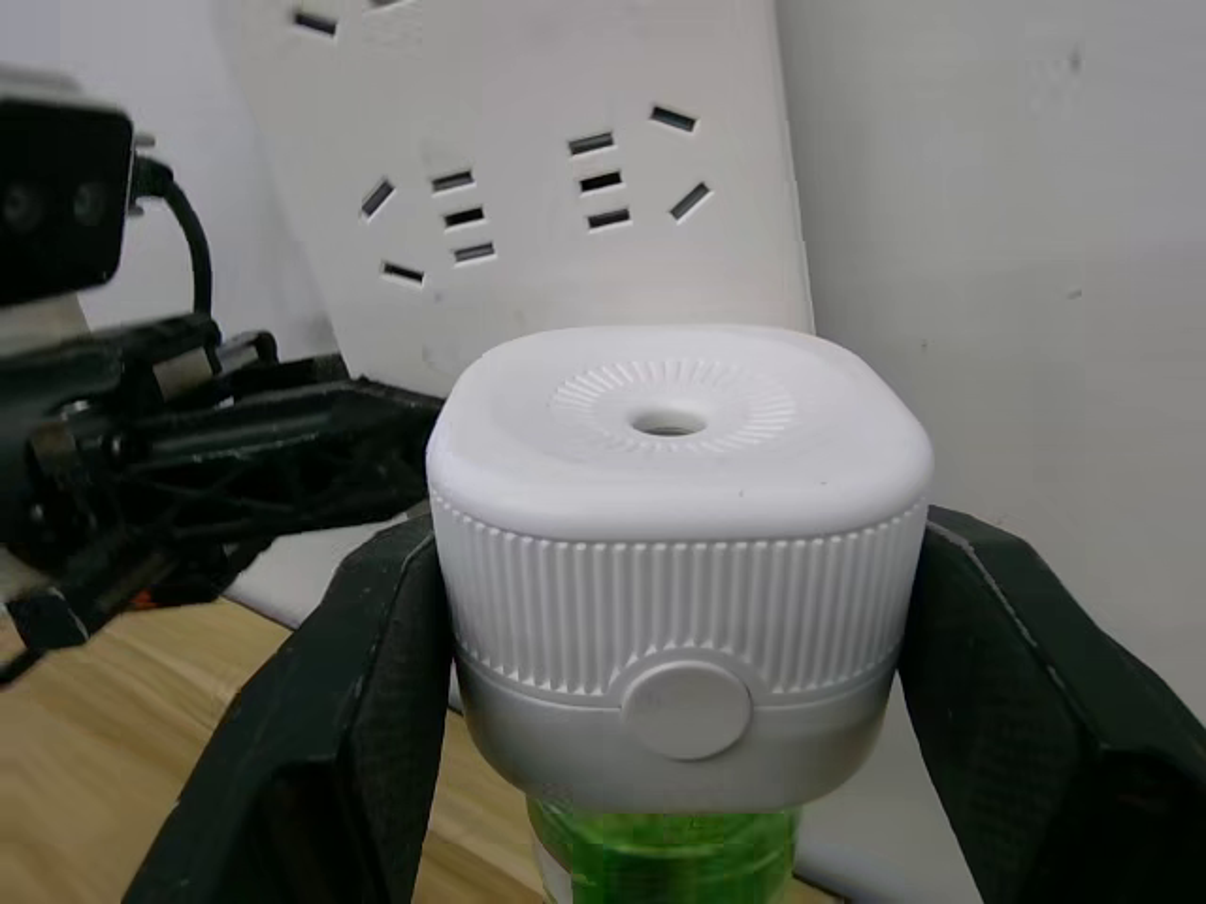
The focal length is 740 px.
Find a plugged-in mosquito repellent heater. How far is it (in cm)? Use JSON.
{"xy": [681, 509], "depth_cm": 6.7}
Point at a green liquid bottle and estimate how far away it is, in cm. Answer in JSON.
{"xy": [600, 857], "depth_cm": 9.4}
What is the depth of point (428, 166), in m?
0.123
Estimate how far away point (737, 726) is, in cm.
7.5
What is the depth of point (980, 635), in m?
0.071
